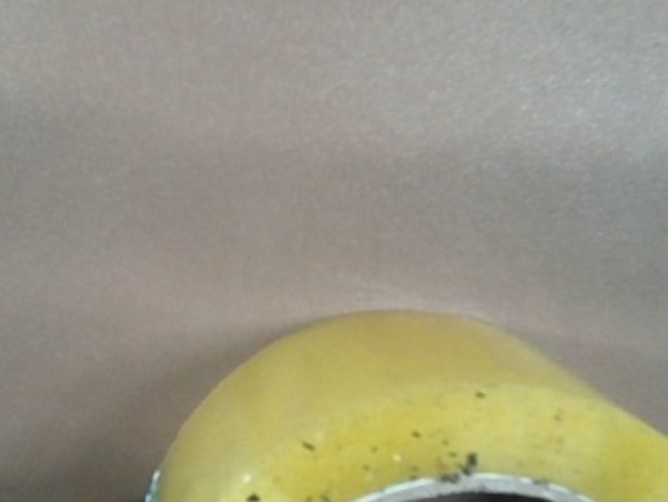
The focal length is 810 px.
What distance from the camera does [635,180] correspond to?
0.17 metres

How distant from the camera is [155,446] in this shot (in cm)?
16.2

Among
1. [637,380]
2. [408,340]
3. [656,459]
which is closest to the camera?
[656,459]

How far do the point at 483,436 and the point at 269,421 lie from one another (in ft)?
0.11

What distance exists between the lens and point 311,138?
0.16m

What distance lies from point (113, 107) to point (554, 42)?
0.09 meters

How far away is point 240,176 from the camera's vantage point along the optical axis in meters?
0.16

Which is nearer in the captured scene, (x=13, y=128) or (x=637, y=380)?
(x=13, y=128)

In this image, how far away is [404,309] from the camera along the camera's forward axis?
16.6cm

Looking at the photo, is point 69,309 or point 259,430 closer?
point 259,430

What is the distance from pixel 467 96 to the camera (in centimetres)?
16.1

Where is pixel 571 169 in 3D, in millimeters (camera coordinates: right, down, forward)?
(47, -16, 166)

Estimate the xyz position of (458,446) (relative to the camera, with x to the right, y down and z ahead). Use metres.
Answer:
(0.018, 0.028, 0.116)

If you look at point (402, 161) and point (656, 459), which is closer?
point (656, 459)

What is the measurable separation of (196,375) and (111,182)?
1.65 inches

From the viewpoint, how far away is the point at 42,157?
150 millimetres

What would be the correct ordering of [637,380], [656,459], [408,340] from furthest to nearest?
[637,380] → [408,340] → [656,459]

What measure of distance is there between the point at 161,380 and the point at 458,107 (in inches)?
3.14

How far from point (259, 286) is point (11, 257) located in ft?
0.16

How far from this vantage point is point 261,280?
160 millimetres

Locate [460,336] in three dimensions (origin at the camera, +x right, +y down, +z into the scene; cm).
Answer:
(2.3, 1.6, 15.1)

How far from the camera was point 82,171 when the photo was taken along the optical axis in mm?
152

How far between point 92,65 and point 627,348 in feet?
0.40
